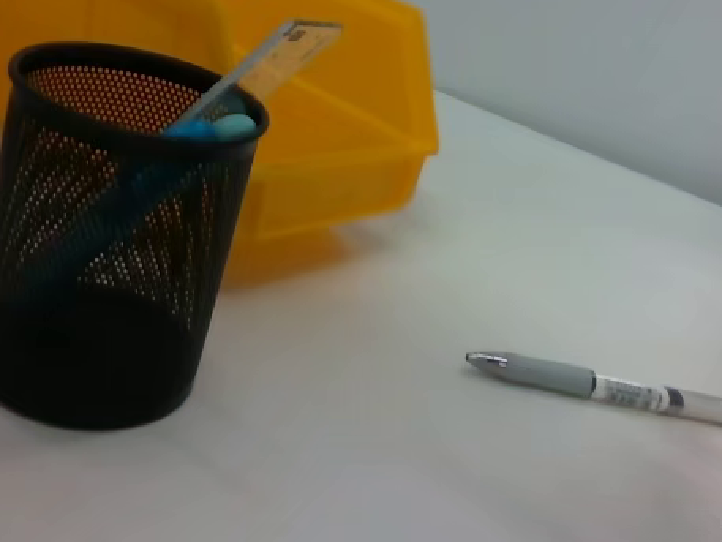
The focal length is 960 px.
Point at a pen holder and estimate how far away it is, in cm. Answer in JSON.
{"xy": [112, 218], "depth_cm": 28.5}
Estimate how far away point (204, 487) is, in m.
0.30
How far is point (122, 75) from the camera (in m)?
0.34
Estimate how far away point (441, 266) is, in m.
0.51
